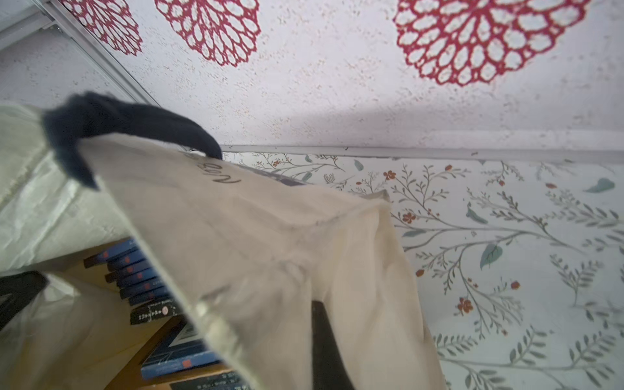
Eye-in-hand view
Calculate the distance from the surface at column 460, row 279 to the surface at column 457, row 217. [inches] Measured point to point, the surface at column 460, row 279 and the surface at column 457, row 217 are 2.8 in apart.
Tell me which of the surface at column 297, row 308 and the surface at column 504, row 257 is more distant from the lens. Seen from the camera, of the surface at column 297, row 308 and the surface at column 504, row 257 the further one is the surface at column 504, row 257.
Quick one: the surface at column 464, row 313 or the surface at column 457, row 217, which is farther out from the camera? Given the surface at column 457, row 217 and the surface at column 464, row 313, the farther one from the lens is the surface at column 457, row 217.
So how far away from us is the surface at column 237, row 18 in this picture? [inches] The image puts the surface at column 237, row 18 at a depth of 13.4 in.
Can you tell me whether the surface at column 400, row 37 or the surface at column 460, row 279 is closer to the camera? Between the surface at column 400, row 37 and the surface at column 460, row 279, the one that comes first in depth is the surface at column 460, row 279.
